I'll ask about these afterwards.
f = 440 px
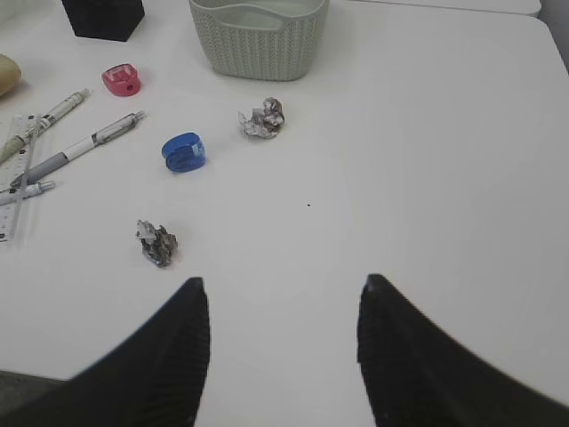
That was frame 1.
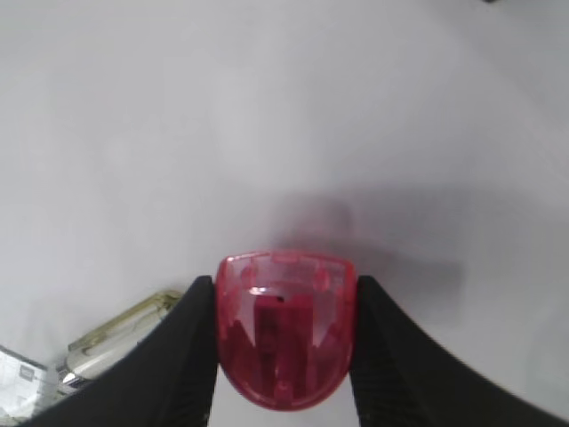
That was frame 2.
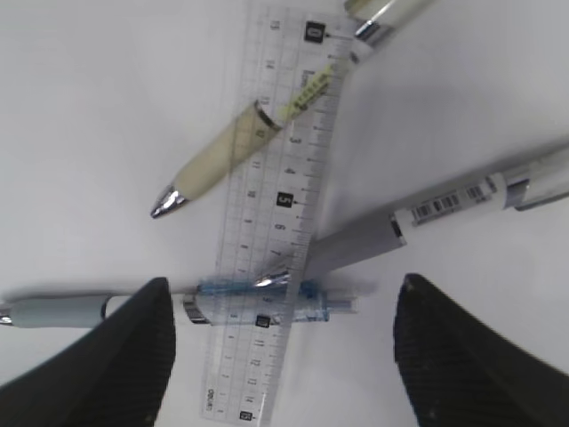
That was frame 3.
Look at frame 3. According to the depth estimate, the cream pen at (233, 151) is 5 inches from the camera.
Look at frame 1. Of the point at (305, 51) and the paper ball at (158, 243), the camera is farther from the point at (305, 51).
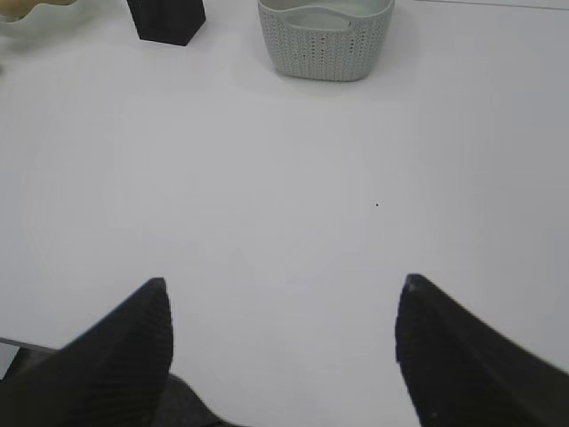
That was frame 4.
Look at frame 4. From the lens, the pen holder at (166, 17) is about 22 inches away.
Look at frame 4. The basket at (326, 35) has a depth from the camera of 18 inches.
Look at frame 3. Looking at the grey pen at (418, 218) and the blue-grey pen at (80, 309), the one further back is the blue-grey pen.
